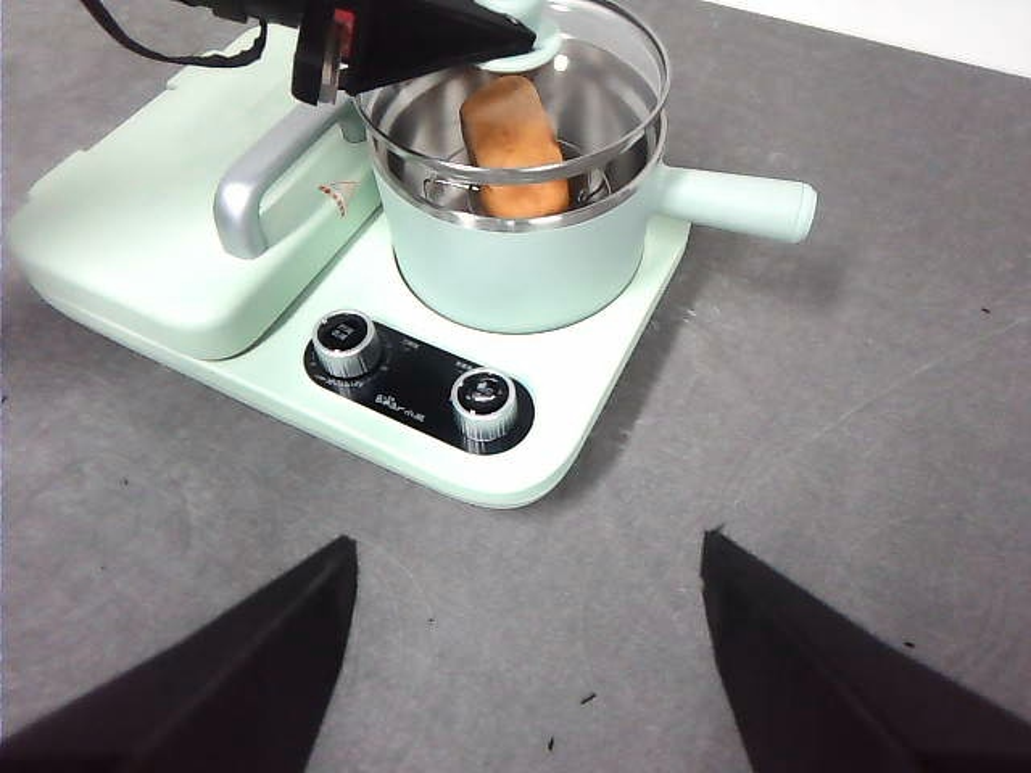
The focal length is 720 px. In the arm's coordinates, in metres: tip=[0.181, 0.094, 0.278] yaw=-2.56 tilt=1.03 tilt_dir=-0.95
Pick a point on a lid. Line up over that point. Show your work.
Lid: pixel (621, 66)
Where the gripper would land: below the image
Gap right in the image ≈ 0.043 m
Gap up in the image ≈ 0.324 m
Image right, in the arm's axes = (cos(yaw), sin(yaw)) = (cos(-2.56), sin(-2.56)) = (-0.836, -0.549)
Image up, in the arm's axes = (-sin(yaw), cos(yaw)) = (0.549, -0.836)
Move = gap right × image right + gap up × image up = 0.043 × (-0.836, -0.549) + 0.324 × (0.549, -0.836) = (0.142, -0.294) m
Goal = tip + move = (0.181, 0.094) + (0.142, -0.294) = (0.323, -0.200) m
Distance to move = √(0.142² + (-0.294)²) = 0.326 m
Lined up before moving (within 0.02 m)? 0.326 ≥ 0.02, so no
